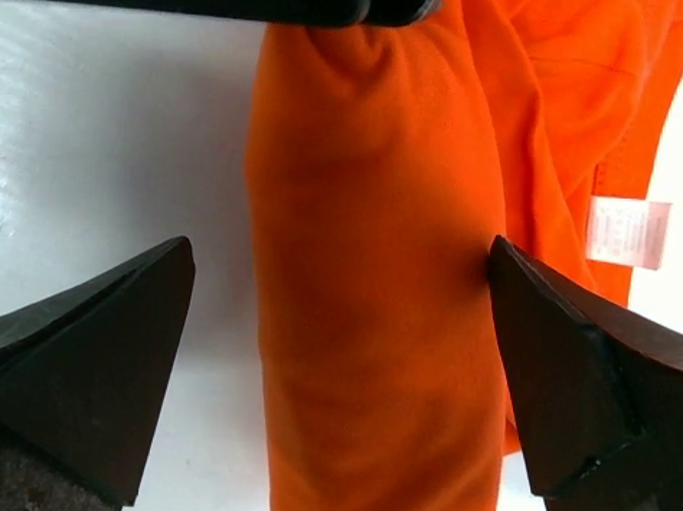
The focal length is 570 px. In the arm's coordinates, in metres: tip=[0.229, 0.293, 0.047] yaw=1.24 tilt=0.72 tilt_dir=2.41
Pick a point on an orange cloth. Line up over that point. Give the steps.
Orange cloth: pixel (453, 130)
Spot straight below the gripper: (337, 254)
Gap right in the picture ≈ 0.030 m
Gap up in the picture ≈ 0.033 m
Picture right, in the arm's axes = (cos(yaw), sin(yaw)) = (cos(1.24), sin(1.24)) = (0.325, 0.946)
Picture up, in the arm's axes = (-sin(yaw), cos(yaw)) = (-0.946, 0.325)
Move = gap right × picture right + gap up × picture up = 0.030 × (0.325, 0.946) + 0.033 × (-0.946, 0.325) = (-0.021, 0.039) m
New position = tip + move = (0.229, 0.293) + (-0.021, 0.039) = (0.208, 0.332) m
Length of the move = √((-0.021)² + 0.039²) = 0.044 m
Lined up before the move (within 0.02 m)? 0.044 ≥ 0.02, so no
